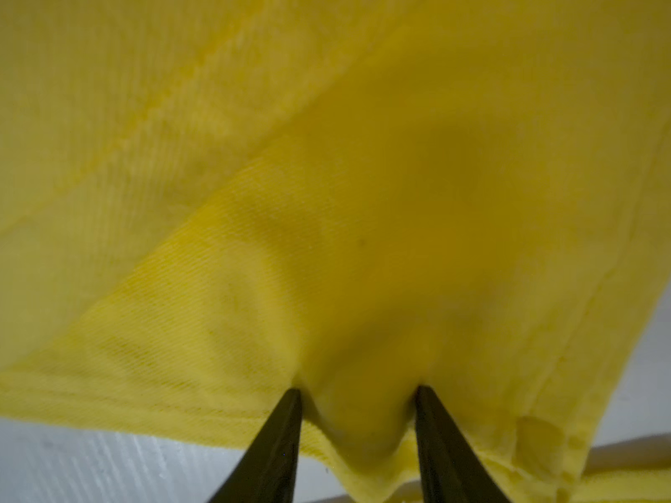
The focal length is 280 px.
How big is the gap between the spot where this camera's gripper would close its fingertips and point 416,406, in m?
0.022

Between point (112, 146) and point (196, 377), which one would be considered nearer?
point (112, 146)

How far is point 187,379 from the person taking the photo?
9.7 cm

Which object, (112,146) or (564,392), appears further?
(564,392)

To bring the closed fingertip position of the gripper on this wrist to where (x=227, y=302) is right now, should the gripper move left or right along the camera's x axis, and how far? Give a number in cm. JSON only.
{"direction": "left", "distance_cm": 3.9}

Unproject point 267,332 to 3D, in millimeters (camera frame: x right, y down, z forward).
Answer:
(-21, 24, 91)

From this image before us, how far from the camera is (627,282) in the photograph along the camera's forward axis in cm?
8.1

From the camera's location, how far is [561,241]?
78mm

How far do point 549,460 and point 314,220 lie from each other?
11.1cm

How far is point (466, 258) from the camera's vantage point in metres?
0.083

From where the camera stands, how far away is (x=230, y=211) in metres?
0.079

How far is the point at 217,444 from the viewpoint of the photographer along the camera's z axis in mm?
103

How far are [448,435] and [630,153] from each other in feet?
0.288

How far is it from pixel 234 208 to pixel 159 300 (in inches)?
1.44

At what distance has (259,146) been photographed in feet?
0.242

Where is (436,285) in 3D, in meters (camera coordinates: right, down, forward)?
(0.032, 0.010, 0.086)

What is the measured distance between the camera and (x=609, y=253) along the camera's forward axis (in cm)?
7.9

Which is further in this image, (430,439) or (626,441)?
(626,441)

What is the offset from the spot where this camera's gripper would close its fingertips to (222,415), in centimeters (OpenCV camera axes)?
(-4.4, 0.4, 0.5)

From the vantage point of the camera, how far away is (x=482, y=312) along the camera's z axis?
3.40 inches

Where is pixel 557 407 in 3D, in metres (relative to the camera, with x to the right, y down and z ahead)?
(0.076, 0.050, 0.092)

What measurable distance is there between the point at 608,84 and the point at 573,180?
0.025 metres

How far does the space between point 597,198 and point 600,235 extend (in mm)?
10

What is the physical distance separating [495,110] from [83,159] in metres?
0.102

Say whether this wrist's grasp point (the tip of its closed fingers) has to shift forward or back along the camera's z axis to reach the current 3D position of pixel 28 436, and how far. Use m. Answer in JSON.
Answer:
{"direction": "forward", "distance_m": 0.019}
